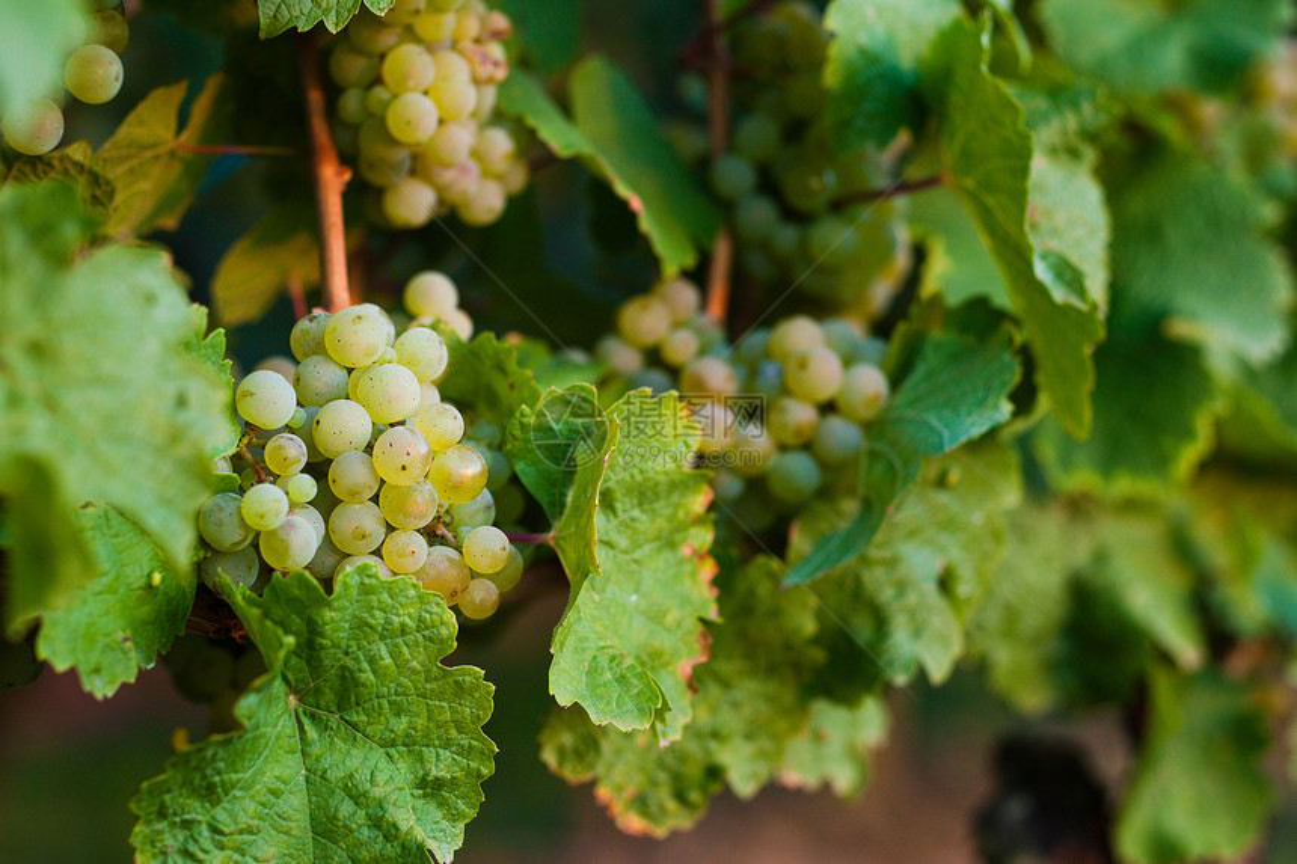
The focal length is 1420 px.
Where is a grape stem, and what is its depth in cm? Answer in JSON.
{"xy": [325, 181], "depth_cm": 39.2}
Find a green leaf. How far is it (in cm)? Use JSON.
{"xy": [1005, 213], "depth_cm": 40.4}
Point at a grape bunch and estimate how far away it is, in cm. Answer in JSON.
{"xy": [361, 466], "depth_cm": 32.8}
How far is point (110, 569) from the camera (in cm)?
30.7
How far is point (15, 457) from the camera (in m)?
0.25
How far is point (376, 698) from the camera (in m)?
0.33
